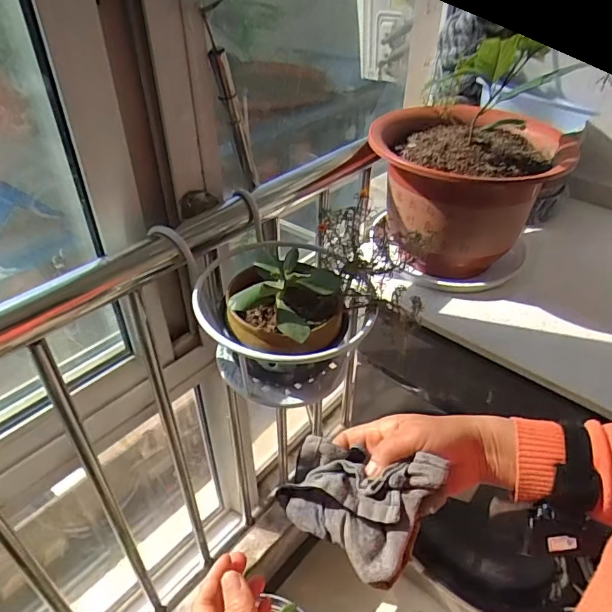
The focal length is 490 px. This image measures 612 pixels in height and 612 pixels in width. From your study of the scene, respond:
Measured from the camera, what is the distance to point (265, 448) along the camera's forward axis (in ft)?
4.310

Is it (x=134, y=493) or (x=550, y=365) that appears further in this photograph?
(x=134, y=493)

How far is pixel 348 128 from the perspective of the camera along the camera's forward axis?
108.1cm

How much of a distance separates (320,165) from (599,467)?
538 millimetres

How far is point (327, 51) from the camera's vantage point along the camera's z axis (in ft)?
3.365

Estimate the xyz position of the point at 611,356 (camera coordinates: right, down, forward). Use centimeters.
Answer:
(44.9, 7.4, 72.1)

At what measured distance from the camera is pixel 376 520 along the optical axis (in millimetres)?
378

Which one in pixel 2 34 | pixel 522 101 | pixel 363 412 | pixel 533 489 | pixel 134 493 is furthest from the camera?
pixel 363 412

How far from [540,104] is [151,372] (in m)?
0.828

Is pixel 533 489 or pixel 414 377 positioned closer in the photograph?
pixel 533 489

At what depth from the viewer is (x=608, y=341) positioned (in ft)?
2.433

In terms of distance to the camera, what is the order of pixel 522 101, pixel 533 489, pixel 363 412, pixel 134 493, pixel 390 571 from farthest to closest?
pixel 363 412 → pixel 134 493 → pixel 522 101 → pixel 533 489 → pixel 390 571

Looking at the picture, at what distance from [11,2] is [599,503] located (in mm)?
694

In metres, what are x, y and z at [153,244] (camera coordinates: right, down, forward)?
(-0.181, -0.073, 0.580)

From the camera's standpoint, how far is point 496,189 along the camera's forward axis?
679mm

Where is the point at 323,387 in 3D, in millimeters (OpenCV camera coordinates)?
(22, 104, 622)

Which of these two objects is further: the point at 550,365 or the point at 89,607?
the point at 89,607

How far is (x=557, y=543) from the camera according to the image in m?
0.411

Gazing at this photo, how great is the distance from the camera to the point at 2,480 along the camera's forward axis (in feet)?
2.106

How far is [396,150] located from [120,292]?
1.588 ft

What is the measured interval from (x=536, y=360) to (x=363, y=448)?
399 millimetres

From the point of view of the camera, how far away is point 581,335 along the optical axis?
29.63 inches

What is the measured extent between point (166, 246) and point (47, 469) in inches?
14.23
